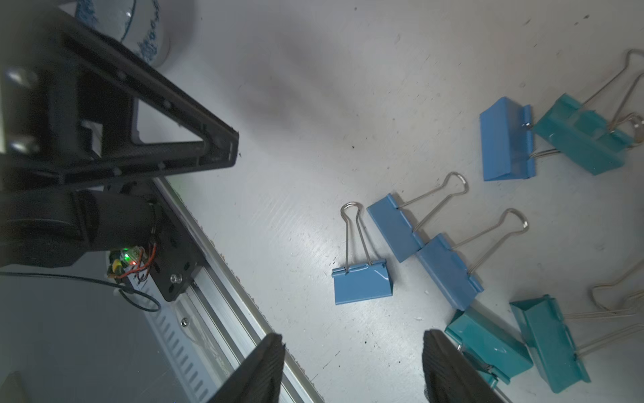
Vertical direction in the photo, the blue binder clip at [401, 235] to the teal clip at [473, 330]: down.
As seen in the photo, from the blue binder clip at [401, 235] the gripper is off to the left.
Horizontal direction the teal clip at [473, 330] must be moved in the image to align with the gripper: left.
